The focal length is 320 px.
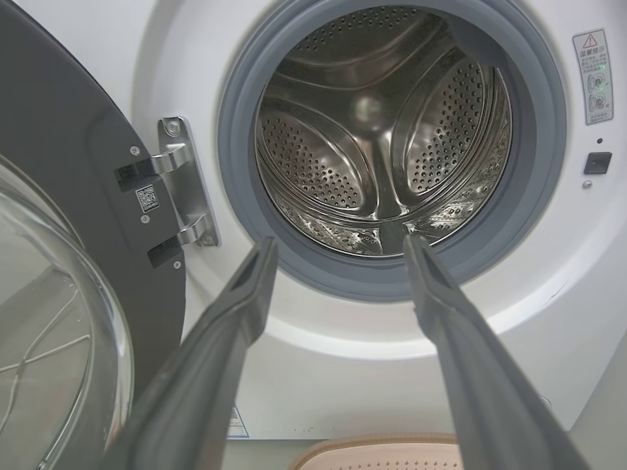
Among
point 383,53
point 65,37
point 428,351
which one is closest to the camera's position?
point 65,37

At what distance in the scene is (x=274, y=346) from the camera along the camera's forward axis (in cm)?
43.4

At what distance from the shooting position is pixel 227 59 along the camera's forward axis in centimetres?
28.7

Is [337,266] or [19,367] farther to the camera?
[337,266]

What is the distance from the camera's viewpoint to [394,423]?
50.5 cm

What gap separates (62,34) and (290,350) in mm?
398

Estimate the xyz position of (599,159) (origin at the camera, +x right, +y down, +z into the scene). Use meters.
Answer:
(0.282, -0.074, 0.284)

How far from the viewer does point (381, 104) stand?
24.96 inches

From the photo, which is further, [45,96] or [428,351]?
[428,351]

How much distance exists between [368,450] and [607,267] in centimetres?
36.8

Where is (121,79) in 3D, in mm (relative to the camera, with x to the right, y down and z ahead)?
(-165, -133, 288)

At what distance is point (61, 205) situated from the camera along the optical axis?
23.5 centimetres

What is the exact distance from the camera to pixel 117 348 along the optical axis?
0.678 ft

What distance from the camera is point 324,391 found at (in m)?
0.476

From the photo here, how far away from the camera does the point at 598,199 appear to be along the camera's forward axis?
303mm

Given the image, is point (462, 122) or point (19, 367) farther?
point (462, 122)

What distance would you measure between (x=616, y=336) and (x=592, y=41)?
1.182ft

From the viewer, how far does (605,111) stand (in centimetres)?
26.3

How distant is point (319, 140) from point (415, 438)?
1.835ft

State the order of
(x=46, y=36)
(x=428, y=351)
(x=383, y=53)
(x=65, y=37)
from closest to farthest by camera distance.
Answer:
(x=46, y=36) → (x=65, y=37) → (x=428, y=351) → (x=383, y=53)

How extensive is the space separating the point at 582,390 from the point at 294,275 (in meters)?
0.456

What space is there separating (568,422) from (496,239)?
1.226ft

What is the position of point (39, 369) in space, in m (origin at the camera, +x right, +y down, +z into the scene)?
(-0.197, 0.097, 0.249)
